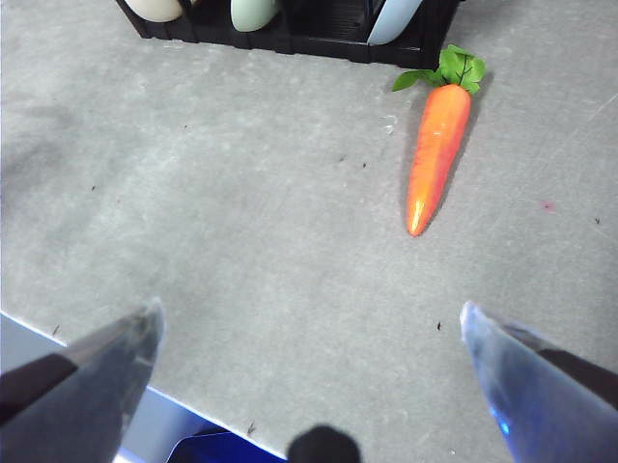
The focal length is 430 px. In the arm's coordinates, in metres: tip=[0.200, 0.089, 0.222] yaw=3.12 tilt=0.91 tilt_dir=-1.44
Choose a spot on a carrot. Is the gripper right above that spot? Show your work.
Carrot: pixel (436, 155)
Going straight down, the gripper lands at: (372, 412)
Gap right in the picture ≈ 0.069 m
Gap up in the picture ≈ 0.195 m
Picture right, in the arm's axes = (cos(yaw), sin(yaw)) = (cos(3.12), sin(3.12)) = (-1.000, 0.022)
Picture up, in the arm's axes = (-sin(yaw), cos(yaw)) = (-0.022, -1.000)
Move = gap right × picture right + gap up × picture up = 0.069 × (-1.000, 0.022) + 0.195 × (-0.022, -1.000) = (-0.073, -0.193) m
Target = tip + move = (0.200, 0.089) + (-0.073, -0.193) = (0.127, -0.104) m
Distance to move = √((-0.073)² + (-0.193)²) = 0.206 m
Lined up (within 0.02 m)? 0.206 ≥ 0.02, so no
